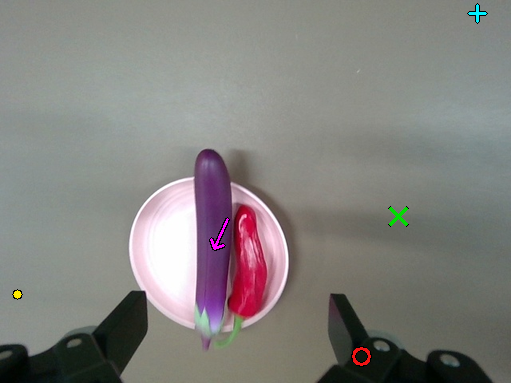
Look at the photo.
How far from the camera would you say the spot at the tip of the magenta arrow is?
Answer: 334 mm
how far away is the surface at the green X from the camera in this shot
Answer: 358 mm
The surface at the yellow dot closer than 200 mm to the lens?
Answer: no
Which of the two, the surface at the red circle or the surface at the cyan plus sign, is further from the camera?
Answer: the surface at the cyan plus sign
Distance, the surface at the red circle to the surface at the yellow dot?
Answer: 540 mm
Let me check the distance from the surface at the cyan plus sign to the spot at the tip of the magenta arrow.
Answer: 359 mm
